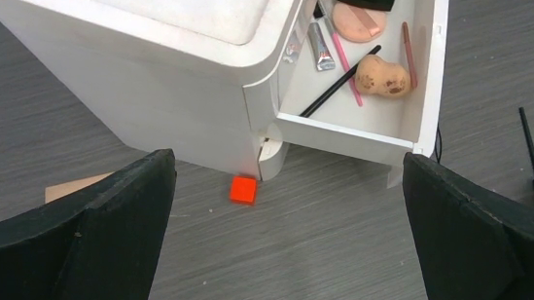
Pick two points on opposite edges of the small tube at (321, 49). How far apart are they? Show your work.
Real span ≈ 5.3 cm
Opposite edges: (315, 23), (326, 70)
Span in the image = √((326 - 315)² + (70 - 23)²) = 48 px
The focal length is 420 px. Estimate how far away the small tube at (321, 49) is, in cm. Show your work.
Depth = focal length · real span / span in the image = 420 · 5.3 / 48 = 46.4 cm
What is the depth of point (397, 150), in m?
0.34
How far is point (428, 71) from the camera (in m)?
0.36
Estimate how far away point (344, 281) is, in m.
0.43
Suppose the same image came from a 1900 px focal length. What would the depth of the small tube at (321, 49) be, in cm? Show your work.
Depth = focal length · real span / span in the image = 1900 · 5.3 / 48 = 209.8 cm
